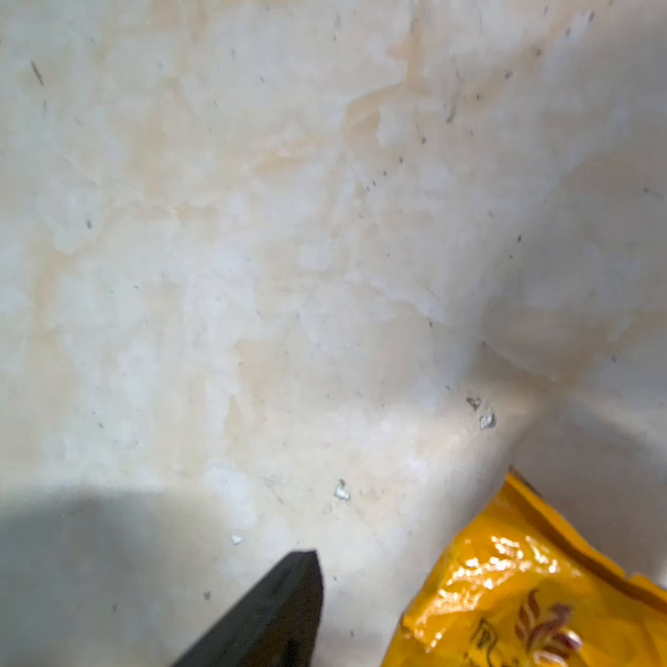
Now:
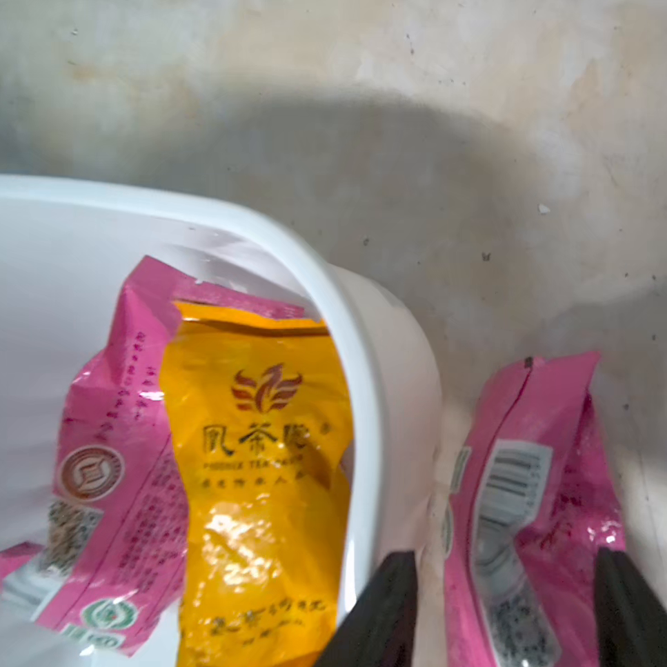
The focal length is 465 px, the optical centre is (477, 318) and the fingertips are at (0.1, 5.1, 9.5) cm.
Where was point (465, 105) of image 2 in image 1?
[152, 462]
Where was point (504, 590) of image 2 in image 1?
out of view
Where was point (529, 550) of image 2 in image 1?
out of view
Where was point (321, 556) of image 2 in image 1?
out of view
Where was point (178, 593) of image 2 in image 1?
out of view
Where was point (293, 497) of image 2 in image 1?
out of view
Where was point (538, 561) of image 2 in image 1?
out of view
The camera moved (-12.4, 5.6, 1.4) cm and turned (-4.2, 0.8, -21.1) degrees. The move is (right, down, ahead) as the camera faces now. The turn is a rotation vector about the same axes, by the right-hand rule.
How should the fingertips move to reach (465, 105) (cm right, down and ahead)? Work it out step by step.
In image 1: (152, 462)
Lens distortion: small
Without the rotation = (152, 462) rotated by (4.2, -0.8, 21.1) degrees = (122, 301)
Parallax in x = 122 - 465 = -343 px
Pixels from centre = 122 - 477 = -355 px
Depth = (focal length * move right - pixels from centre * move ahead) / parallax = (465 * (-12.4) - (-355) * 1.4) / (-343) = (-5766 - (-497)) / (-343) = -5269 / (-343) = 15.4 cm
Right of the camera ~ -0.4 cm
Down from the camera ~ -6.6 cm
Offset = (right, down, depth) - fingertips = (-0.4, -6.6, 15.4) - (0.1, 5.1, 9.5) = (-0.5, -11.7, 5.9) cm
Between the fingers? no
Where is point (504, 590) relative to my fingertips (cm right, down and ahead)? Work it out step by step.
In image 1: out of view, so can't triangulate
Depth by eye ~ 10.1 cm
Right of the camera ~ 0.6 cm
Down from the camera ~ 5.5 cm
Offset = (right, down, depth) - fingertips = (0.6, 5.5, 10.1) - (0.1, 5.1, 9.5) = (0.5, 0.4, 0.6) cm
Between the fingers? yes
